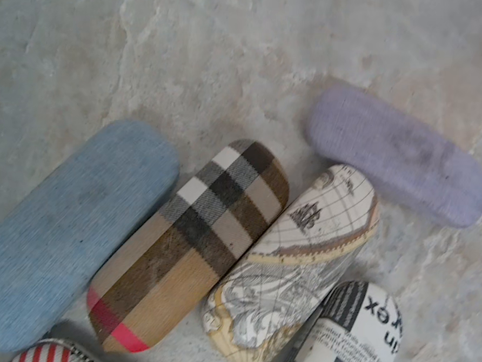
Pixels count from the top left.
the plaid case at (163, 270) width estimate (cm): 5.7
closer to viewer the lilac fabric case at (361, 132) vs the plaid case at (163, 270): plaid case
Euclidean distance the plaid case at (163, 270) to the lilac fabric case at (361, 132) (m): 0.176
